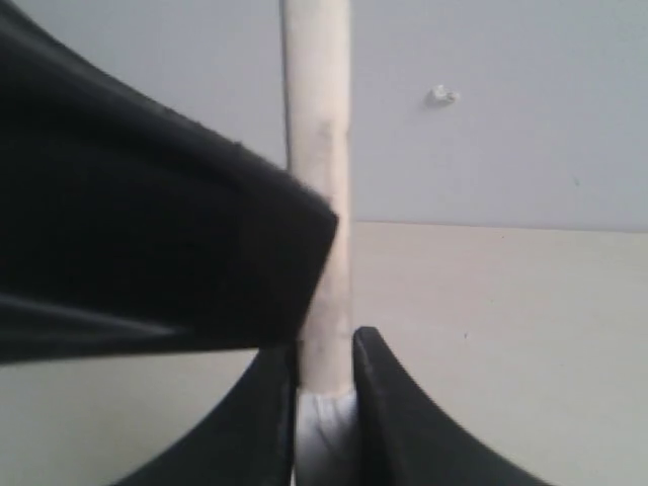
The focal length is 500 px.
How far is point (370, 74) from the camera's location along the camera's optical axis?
0.398 m

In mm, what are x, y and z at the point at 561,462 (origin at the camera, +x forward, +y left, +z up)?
(263, -125, -124)

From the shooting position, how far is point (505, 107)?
0.358m

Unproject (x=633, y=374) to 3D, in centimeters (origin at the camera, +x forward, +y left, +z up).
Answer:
(28.5, -17.6, -8.5)

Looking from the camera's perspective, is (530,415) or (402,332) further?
(402,332)

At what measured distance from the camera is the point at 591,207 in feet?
1.226

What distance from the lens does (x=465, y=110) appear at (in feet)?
1.236

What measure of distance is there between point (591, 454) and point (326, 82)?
0.893 ft

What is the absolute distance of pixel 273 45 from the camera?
430 mm

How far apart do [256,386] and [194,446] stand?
0.061 ft

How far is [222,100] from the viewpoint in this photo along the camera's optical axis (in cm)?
51.8

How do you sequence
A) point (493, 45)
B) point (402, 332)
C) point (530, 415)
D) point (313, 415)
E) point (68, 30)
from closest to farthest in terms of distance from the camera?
point (313, 415)
point (530, 415)
point (493, 45)
point (402, 332)
point (68, 30)

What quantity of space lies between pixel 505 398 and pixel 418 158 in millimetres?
207

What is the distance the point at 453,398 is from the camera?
1.041 feet

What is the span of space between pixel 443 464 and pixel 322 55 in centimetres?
5.8

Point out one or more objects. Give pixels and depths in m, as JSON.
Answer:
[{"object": "paint brush", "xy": [316, 153], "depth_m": 0.074}]

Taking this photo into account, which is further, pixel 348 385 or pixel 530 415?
pixel 530 415

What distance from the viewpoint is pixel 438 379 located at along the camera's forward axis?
333 mm
